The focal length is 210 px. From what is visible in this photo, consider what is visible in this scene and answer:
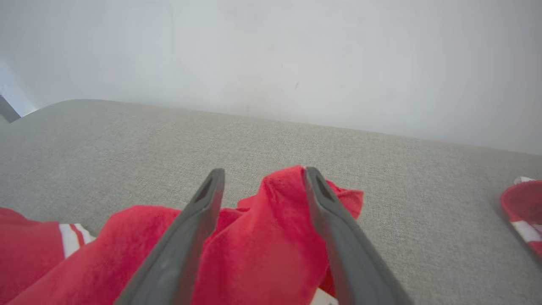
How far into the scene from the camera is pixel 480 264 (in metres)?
0.153

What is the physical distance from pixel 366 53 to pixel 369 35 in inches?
1.11

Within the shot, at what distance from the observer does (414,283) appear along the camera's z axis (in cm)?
14.8

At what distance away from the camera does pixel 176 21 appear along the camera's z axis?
0.429 meters

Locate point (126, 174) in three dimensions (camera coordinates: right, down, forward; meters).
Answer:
(-0.172, 0.007, 0.245)

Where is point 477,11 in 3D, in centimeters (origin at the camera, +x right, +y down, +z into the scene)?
(30.9, -23.6, 29.1)

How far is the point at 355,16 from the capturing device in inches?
13.51

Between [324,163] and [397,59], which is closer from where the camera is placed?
[324,163]

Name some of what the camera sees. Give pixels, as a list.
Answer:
- red cloth (262,254)

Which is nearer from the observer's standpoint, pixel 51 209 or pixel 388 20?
pixel 51 209

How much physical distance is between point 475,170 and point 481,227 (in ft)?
0.318

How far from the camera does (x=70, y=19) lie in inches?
18.97

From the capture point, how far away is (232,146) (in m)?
0.291

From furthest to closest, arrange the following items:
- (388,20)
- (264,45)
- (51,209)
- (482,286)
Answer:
(264,45) → (388,20) → (51,209) → (482,286)

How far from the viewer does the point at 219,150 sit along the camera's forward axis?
0.282 meters

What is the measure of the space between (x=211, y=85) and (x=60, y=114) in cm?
30.5

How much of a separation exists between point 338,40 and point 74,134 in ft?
1.545

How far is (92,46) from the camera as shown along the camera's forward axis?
0.514 metres
